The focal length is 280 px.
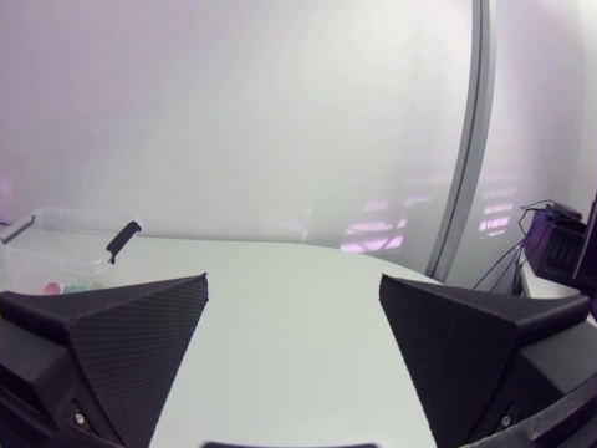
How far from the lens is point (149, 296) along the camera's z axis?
6.4 centimetres

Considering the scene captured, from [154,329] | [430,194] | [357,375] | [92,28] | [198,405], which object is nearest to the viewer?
[154,329]

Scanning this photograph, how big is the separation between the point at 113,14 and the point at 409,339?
0.909 meters

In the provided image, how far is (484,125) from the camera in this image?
549 mm

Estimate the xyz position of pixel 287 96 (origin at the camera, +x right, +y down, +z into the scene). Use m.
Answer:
(-0.028, -0.336, 0.694)

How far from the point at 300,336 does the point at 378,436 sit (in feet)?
0.775

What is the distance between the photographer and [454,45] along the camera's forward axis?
70.0 cm

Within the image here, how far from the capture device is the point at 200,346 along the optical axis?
0.434 m

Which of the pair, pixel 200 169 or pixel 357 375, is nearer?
pixel 357 375

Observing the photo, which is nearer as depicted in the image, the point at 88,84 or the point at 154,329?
the point at 154,329

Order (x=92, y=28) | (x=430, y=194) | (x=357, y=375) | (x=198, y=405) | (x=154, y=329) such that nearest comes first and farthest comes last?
(x=154, y=329) < (x=198, y=405) < (x=357, y=375) < (x=92, y=28) < (x=430, y=194)

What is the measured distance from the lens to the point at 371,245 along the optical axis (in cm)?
93.3

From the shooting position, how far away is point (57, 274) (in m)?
0.464

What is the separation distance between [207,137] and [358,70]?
0.459 meters

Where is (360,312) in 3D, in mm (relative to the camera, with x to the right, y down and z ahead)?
(130, 190, 572)

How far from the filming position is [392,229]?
92.6 cm

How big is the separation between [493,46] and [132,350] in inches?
31.48

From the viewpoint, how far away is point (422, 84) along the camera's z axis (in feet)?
2.431

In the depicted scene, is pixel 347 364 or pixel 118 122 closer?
pixel 347 364

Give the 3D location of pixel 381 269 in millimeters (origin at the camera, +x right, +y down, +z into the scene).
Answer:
(228, 127, 753)

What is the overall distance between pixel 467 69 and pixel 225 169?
2.854 feet

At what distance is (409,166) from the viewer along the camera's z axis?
845mm

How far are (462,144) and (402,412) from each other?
61.3 centimetres
